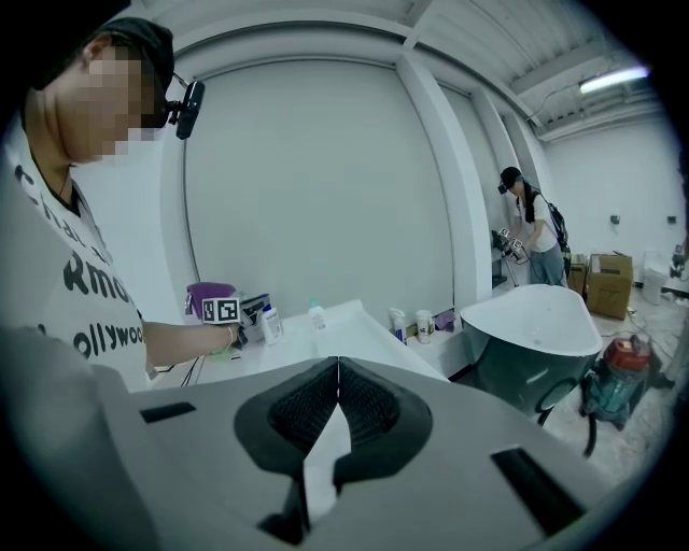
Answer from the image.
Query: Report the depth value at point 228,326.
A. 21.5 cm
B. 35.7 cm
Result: B
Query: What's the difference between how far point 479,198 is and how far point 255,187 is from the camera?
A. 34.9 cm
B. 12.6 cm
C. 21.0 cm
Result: B
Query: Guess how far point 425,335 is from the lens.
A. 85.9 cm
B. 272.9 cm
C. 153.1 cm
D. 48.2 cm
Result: A
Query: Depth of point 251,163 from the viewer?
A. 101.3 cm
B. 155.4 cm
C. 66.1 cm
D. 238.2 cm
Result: C
